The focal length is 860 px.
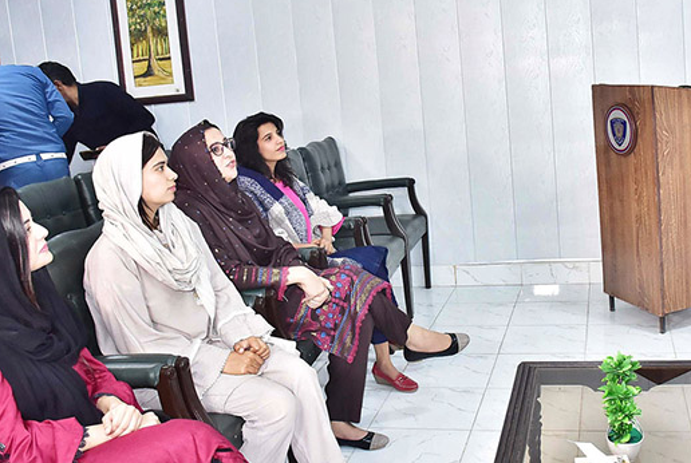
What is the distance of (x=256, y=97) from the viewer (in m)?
5.58

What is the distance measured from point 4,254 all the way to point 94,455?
522mm

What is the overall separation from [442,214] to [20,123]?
2.46 m

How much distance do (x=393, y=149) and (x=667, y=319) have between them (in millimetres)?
1979

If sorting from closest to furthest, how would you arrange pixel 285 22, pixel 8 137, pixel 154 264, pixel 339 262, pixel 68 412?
pixel 68 412 → pixel 154 264 → pixel 339 262 → pixel 8 137 → pixel 285 22

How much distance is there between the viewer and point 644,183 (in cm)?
396

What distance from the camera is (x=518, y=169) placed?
514 centimetres

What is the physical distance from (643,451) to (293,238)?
82.1 inches

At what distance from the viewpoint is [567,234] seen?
512cm

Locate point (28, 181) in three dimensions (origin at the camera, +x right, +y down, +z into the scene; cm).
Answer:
(-159, -26, 447)

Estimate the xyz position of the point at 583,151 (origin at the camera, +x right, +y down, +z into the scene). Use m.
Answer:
(1.42, -0.47, 5.00)

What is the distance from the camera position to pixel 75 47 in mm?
5869

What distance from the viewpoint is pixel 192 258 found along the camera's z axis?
283 cm

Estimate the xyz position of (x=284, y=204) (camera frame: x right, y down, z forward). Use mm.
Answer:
(-277, -127, 3968)

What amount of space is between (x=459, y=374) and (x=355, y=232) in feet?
2.84

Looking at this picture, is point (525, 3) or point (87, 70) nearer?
point (525, 3)

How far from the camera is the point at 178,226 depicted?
289 cm

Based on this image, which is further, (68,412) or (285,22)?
(285,22)

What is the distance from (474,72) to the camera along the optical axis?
5.11 metres

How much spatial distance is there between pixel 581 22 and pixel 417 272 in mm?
1848

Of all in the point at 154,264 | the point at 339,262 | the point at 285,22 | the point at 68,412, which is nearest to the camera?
the point at 68,412

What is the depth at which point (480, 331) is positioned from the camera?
14.6ft

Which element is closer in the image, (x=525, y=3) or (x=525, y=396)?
(x=525, y=396)
